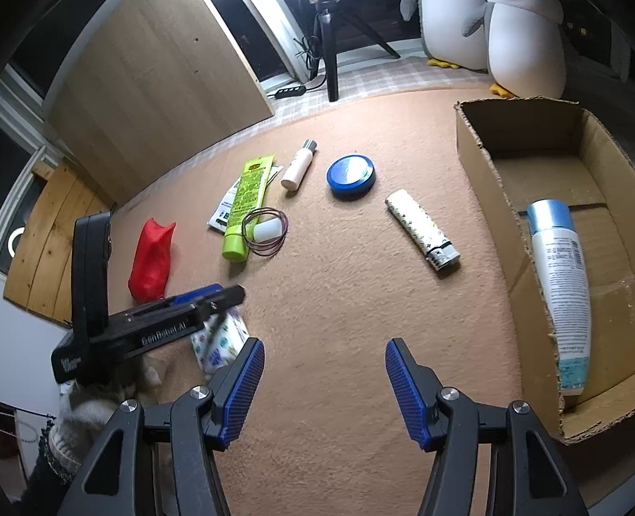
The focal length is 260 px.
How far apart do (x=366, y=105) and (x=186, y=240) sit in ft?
1.030

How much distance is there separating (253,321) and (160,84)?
1.506ft

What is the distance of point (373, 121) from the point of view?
0.944ft

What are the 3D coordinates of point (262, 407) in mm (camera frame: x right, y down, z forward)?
(-47, 125, 188)

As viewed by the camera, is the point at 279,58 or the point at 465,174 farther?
the point at 279,58

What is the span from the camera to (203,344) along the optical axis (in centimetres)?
21.4

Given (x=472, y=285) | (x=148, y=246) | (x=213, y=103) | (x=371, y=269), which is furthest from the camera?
(x=213, y=103)

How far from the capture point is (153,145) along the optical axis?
43.7cm

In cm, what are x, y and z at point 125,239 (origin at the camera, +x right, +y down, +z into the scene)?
(-42.8, -5.0, 45.7)

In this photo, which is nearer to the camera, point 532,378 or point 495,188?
point 532,378

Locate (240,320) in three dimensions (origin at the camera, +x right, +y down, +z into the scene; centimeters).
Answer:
(-7.1, 5.7, 22.4)

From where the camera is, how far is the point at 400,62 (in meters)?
0.353

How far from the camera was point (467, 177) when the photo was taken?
205mm

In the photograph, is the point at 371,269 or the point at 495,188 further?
the point at 371,269

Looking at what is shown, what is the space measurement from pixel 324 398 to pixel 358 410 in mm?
28

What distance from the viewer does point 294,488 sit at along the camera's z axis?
144 mm

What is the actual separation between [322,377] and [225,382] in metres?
0.118

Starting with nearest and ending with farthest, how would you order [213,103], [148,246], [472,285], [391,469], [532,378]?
[532,378], [391,469], [472,285], [148,246], [213,103]

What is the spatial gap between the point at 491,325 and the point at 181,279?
13.29 inches

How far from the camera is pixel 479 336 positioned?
0.149 metres

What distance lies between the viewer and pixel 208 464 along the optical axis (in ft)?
0.145

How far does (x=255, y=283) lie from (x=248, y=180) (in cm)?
13.4

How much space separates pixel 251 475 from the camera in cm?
16.0
